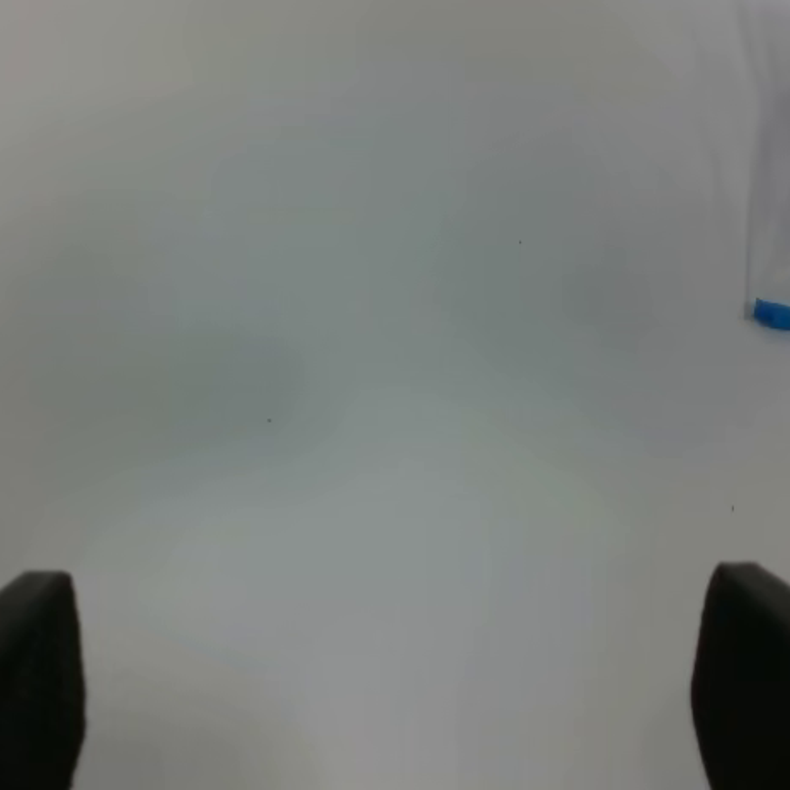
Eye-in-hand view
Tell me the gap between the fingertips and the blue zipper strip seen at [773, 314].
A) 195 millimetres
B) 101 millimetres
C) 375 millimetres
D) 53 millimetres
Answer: C
